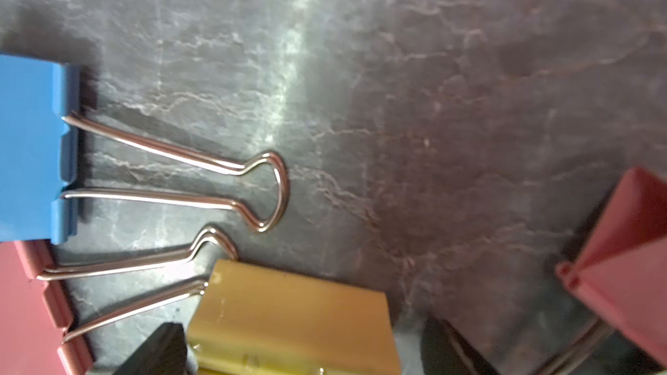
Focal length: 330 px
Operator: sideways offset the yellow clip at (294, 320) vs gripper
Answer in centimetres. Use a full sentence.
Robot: The arm's lateral step to align the jaws with the yellow clip at (294, 320) is 0.2cm to the left.
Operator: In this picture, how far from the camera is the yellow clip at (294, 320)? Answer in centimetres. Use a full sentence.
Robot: The yellow clip at (294, 320) lies at roughly 8.4cm from the camera.
